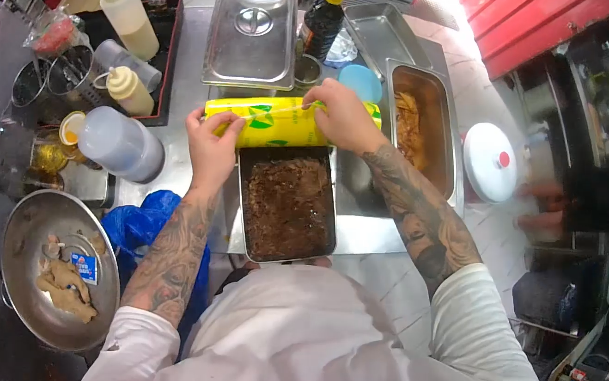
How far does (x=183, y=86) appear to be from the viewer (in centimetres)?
61.6

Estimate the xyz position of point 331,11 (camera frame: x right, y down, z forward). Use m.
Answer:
(0.058, -0.334, 0.452)

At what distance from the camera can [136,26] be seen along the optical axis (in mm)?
447

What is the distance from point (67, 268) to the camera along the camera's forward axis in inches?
17.19

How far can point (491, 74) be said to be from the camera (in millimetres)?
1795

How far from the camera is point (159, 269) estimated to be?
1.106ft

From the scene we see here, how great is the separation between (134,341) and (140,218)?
24.6 centimetres

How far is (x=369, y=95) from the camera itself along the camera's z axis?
1.912 ft

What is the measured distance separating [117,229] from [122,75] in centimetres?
28.0

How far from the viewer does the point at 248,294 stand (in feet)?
1.254

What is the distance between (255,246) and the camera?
0.570m

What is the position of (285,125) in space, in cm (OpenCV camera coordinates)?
(-3.2, -11.1, 47.4)

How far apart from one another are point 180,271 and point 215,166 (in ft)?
0.535

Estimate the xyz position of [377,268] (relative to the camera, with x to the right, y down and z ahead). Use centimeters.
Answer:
(40.1, 41.9, 146.2)

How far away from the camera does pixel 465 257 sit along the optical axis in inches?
12.83

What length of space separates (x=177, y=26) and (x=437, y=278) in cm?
75.2

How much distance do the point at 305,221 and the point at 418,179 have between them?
0.293m

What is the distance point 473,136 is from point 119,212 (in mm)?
989
